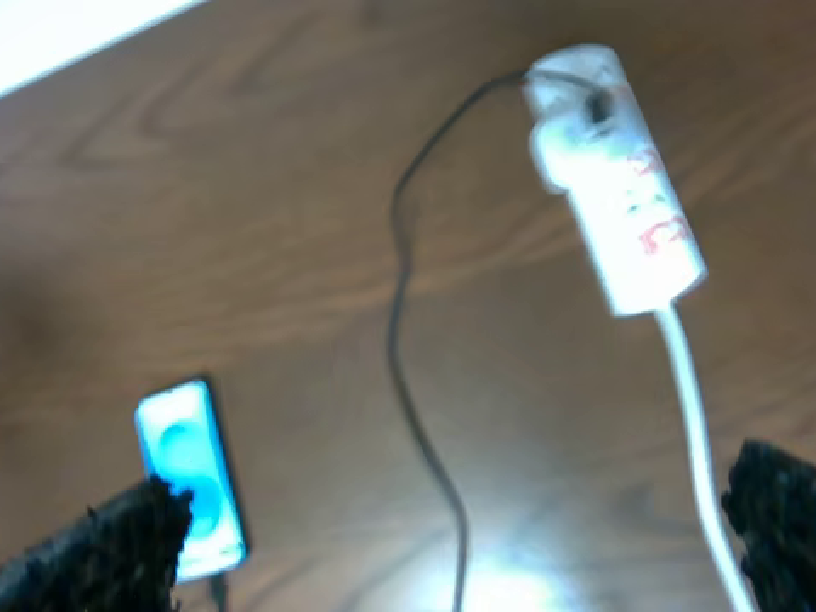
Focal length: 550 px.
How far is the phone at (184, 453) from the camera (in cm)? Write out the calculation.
Physical span ≈ 16.1 cm
Endpoints: (169, 388), (214, 573)
Span in pixels = sqrt((214 - 169)^2 + (573 - 388)^2) = 190 px
Depth = focal length * physical span / span in pixels = 550 * 16.1 / 190 = 46.6 cm
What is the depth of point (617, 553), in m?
0.399
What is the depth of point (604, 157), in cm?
38.3
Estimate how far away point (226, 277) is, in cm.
49.6
